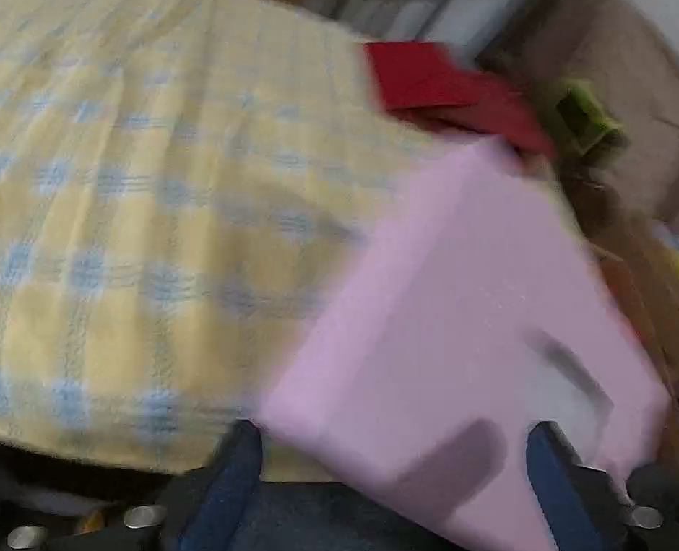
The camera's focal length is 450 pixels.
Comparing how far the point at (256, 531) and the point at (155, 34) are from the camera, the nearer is the point at (256, 531).
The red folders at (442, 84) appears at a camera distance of 328 mm.
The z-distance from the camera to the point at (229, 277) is 163 mm.
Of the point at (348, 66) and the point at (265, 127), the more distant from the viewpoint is the point at (348, 66).
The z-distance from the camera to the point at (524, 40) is 989 mm.
